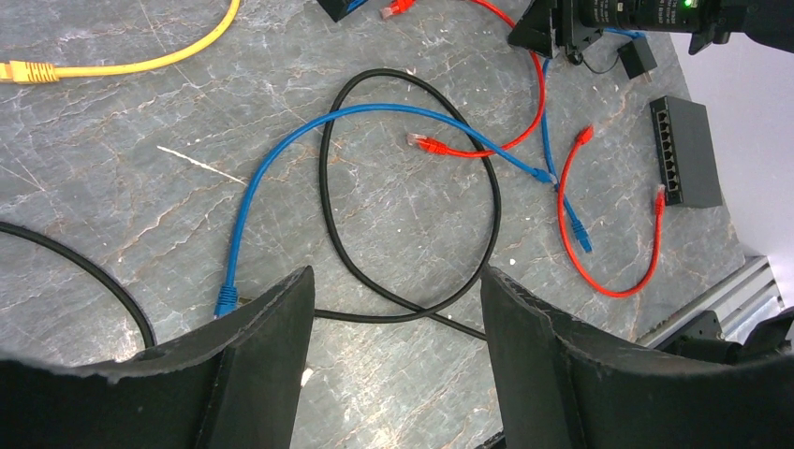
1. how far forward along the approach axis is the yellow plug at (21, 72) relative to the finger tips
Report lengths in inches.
6.6
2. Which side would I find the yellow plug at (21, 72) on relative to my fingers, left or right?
left
